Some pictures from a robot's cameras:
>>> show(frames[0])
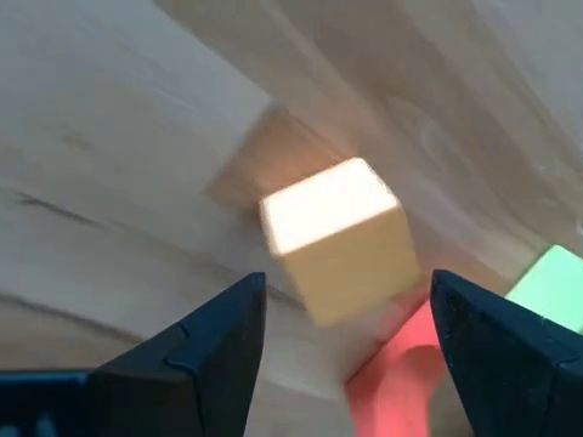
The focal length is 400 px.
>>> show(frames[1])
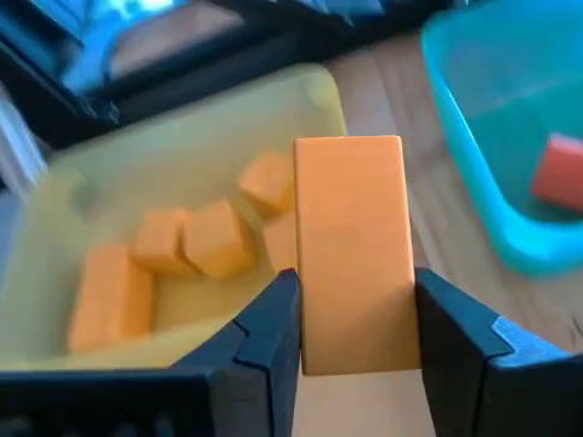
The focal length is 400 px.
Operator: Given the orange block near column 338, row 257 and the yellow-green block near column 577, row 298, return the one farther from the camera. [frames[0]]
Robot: yellow-green block
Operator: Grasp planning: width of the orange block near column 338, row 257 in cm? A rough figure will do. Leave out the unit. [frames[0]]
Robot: 3
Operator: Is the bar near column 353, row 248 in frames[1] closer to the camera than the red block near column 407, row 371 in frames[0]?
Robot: Yes.
